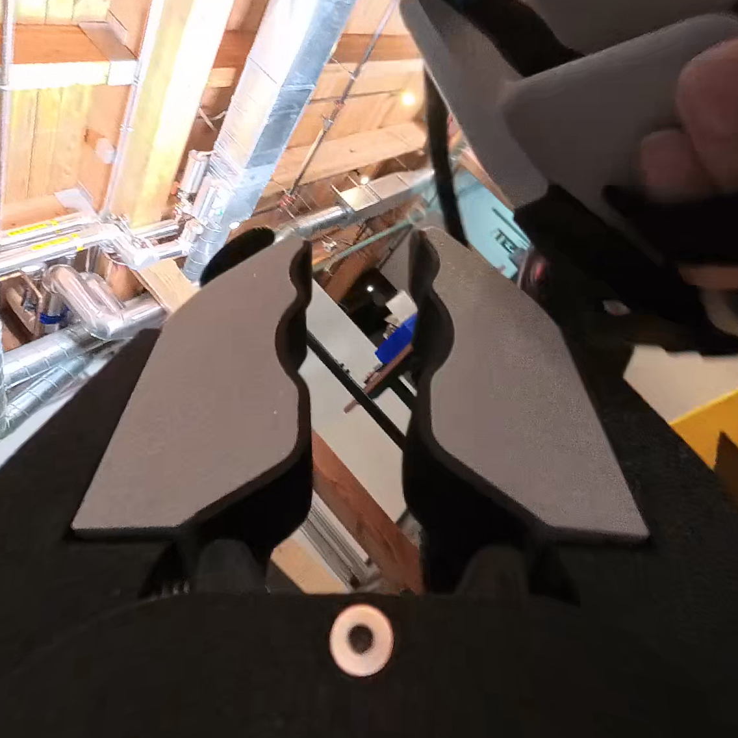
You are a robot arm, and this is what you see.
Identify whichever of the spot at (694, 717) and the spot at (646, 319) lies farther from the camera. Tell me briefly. The spot at (646, 319) is further.
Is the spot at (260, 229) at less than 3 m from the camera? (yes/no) yes
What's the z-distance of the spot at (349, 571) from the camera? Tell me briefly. 5.094 m or so.
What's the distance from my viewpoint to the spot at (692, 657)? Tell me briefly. Roughly 0.058 m from the viewpoint.
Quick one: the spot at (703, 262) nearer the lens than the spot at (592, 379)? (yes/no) no
